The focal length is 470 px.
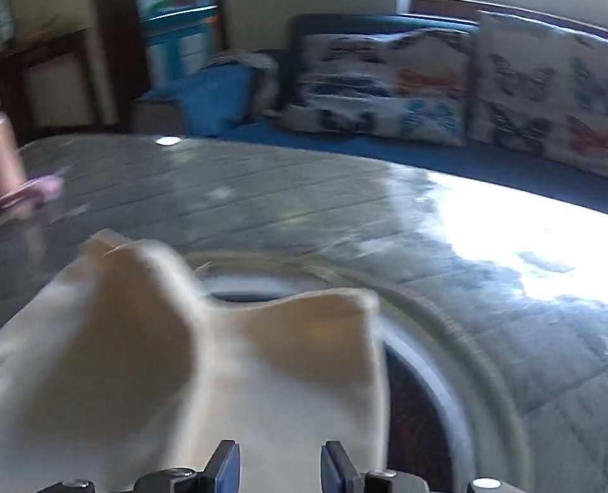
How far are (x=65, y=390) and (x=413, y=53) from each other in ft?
5.190

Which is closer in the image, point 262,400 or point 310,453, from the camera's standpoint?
point 310,453

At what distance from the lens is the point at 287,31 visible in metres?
1.808

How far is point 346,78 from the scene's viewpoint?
5.237ft

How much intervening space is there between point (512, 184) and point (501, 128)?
1.070 feet

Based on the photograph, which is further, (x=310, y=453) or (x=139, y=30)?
(x=139, y=30)

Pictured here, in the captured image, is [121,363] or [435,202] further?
[435,202]

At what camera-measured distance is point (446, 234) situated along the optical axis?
0.349 meters

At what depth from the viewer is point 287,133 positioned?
1.519 m

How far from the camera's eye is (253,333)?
0.249 metres

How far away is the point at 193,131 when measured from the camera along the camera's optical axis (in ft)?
4.539

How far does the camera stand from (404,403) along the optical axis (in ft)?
0.718

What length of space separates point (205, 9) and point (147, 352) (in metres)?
3.653

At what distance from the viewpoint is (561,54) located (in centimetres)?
129.4

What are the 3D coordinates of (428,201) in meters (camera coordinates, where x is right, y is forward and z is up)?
(0.106, 0.396, 0.041)

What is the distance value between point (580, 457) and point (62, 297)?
326 mm

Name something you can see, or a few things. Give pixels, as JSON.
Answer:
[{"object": "round ring-shaped fitting", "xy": [457, 342]}]

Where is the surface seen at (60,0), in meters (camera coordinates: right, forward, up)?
(-1.380, 2.268, 1.542)
